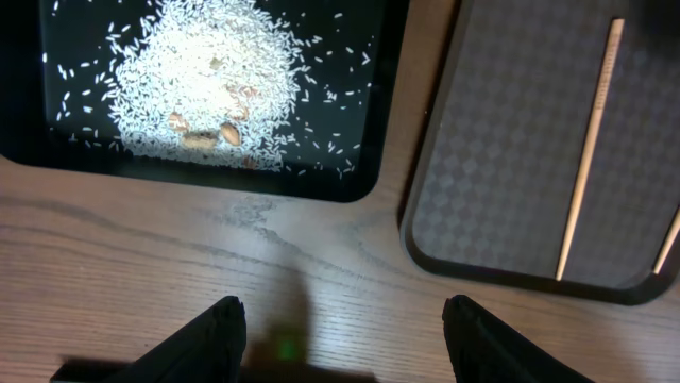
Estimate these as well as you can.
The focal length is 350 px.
As shown by the wrist cam, the gripper reaches the thin wooden chopstick at pixel <617, 25> in aim by moving up.
To bring the tool in line with the black tray at pixel <34, 145>, nudge it left.
In camera coordinates, the black tray at pixel <34, 145> has a depth of 25.4 cm.
